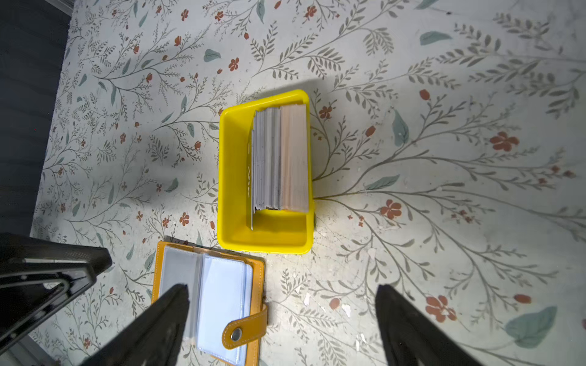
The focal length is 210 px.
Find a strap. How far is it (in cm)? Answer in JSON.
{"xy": [251, 324], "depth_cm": 18.8}
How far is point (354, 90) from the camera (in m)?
0.201
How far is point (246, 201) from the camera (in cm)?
22.3
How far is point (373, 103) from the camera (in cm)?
19.3
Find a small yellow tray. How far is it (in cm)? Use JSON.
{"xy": [281, 234], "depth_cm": 20.6}
